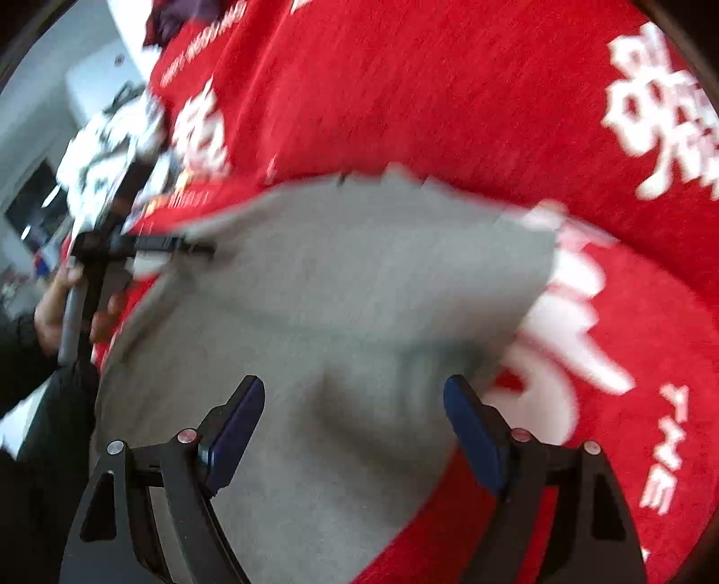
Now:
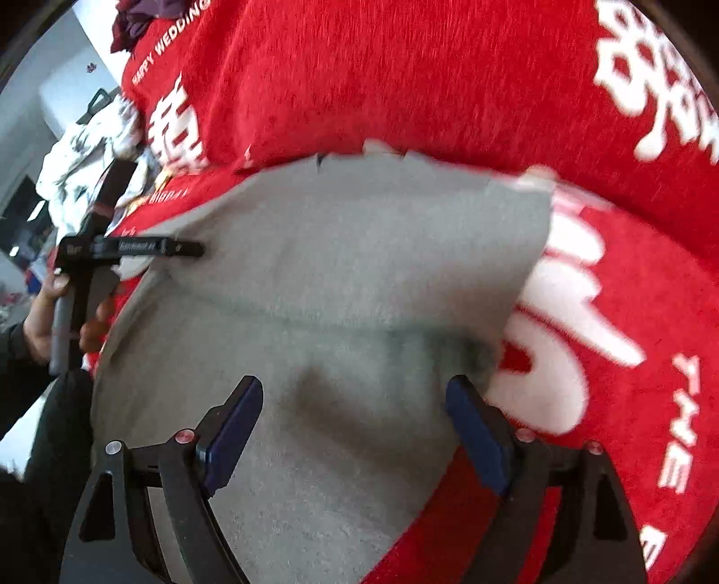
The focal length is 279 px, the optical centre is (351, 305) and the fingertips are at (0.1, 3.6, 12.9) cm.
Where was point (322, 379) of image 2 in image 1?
[339, 388]
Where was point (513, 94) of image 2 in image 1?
[528, 133]
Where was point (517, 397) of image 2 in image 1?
[511, 413]
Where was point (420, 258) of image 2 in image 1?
[433, 283]
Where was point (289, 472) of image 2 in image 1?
[295, 475]
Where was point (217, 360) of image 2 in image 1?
[233, 365]
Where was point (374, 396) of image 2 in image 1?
[385, 405]
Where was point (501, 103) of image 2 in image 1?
[517, 141]
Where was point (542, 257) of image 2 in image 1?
[544, 289]
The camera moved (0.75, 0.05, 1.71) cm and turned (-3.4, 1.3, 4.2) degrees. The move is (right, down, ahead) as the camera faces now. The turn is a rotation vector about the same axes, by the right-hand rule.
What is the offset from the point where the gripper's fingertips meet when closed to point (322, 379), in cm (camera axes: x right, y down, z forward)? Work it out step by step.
Match in image 1: (339, 388)
Lens distortion: too large to triangulate
Depth by eye ≈ 14.2 cm
Right of the camera = (x - centre x) * depth / focal length = (322 - 351) * 14.2 / 279 = -1.5 cm
Down from the camera = (y - centre y) * depth / focal length = (379 - 305) * 14.2 / 279 = 3.8 cm
Offset = (right, down, depth) - fingertips = (-1.5, 3.8, 14.2) - (0.1, 3.6, 12.9) = (-1.6, 0.2, 1.3) cm
Would closing now pinch that exact spot? maybe
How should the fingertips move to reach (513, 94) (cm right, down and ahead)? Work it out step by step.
Match in image 1: (528, 133)
Lens distortion: too large to triangulate
Depth by eye ≈ 15.2 cm
Right of the camera ≈ 13.7 cm
Down from the camera ≈ -17.8 cm
Offset = (right, down, depth) - fingertips = (13.7, -17.8, 15.2) - (0.1, 3.6, 12.9) = (13.6, -21.4, 2.3) cm
Would closing now pinch that exact spot? no
